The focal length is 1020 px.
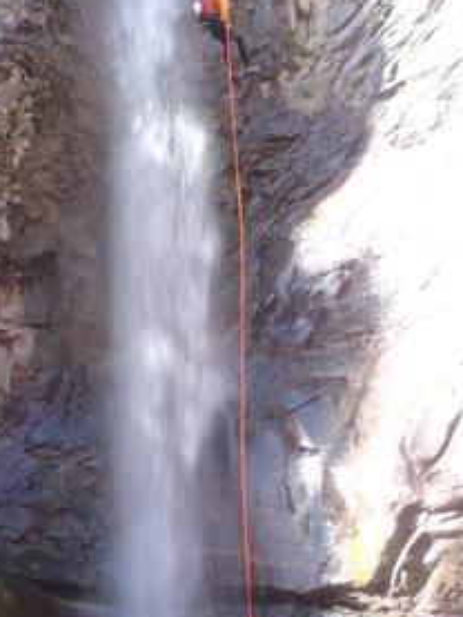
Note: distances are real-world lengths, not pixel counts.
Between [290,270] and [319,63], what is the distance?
10.2ft

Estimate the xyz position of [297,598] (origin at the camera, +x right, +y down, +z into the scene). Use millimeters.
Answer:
(532, 2323, 8077)

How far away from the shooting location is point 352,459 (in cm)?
838

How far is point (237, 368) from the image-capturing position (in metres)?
10.3

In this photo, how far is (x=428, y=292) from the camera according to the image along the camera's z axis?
8.83 meters

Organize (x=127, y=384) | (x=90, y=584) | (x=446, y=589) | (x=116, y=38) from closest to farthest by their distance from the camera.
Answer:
(x=446, y=589), (x=90, y=584), (x=127, y=384), (x=116, y=38)

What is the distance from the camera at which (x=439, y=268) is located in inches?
348

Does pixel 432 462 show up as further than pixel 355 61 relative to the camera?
No

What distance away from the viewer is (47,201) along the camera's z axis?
11.6 meters

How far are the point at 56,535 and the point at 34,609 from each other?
116 cm

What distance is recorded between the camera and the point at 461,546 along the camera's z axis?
7.32 metres

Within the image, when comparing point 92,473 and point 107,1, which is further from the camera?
point 107,1

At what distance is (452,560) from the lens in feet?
24.1

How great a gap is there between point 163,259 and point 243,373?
7.32 ft

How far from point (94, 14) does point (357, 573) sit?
8.85 m

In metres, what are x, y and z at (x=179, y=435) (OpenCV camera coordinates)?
(-0.52, 1.28, 10.17)

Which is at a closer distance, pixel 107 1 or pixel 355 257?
pixel 355 257

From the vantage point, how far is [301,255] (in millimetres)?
10405

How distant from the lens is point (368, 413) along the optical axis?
8.53 meters

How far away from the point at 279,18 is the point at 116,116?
2352 millimetres

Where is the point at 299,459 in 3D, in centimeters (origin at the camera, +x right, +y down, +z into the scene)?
(59, 131, 881)

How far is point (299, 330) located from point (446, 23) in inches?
137

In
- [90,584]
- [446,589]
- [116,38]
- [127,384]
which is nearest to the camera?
[446,589]
